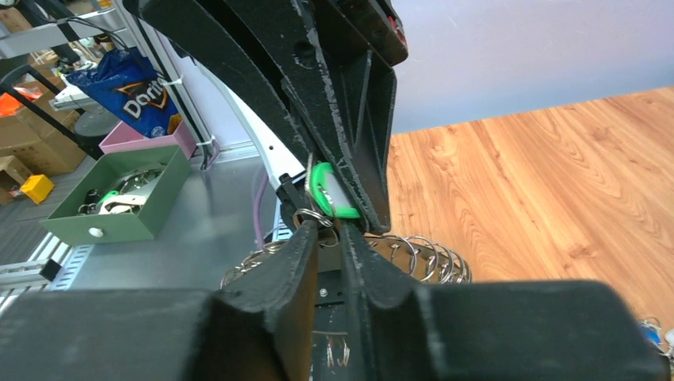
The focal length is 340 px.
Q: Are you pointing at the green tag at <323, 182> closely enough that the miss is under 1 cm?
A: No.
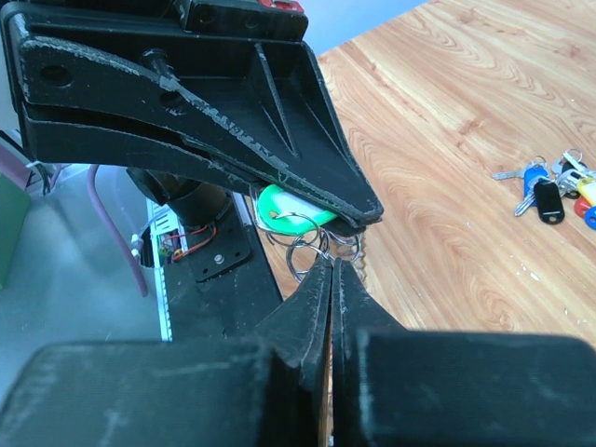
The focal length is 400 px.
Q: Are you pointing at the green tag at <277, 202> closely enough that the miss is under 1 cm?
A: No.
